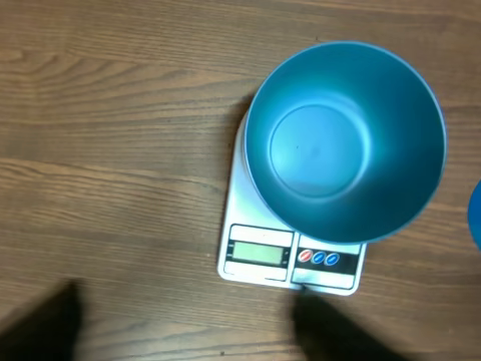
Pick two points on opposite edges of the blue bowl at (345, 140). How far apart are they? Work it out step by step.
True span ≈ 16.6 cm
Edges: (345, 42), (345, 243)
Span in pixels = 243 − 42 = 201 px
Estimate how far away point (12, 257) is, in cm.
35.8
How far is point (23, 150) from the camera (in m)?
0.361
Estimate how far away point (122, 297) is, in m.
0.359
